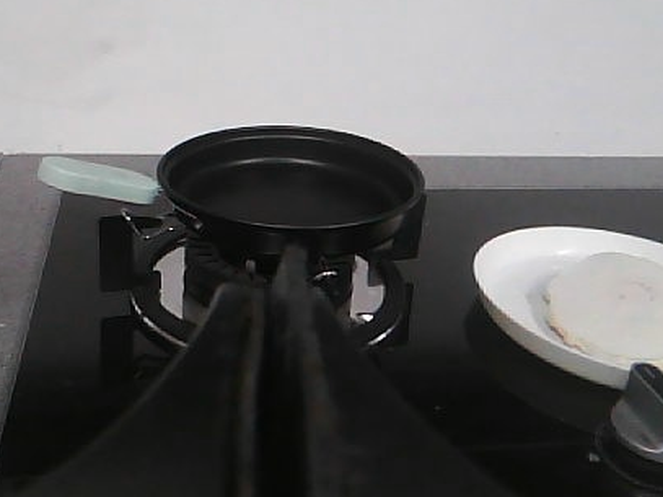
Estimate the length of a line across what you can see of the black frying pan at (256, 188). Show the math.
True size ≈ 20.3 cm
Edges: (74, 190), (422, 190)
Size in pixels = 422 - 74 = 348 px
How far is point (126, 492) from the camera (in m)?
0.063
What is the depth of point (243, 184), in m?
0.545
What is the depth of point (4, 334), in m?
0.471
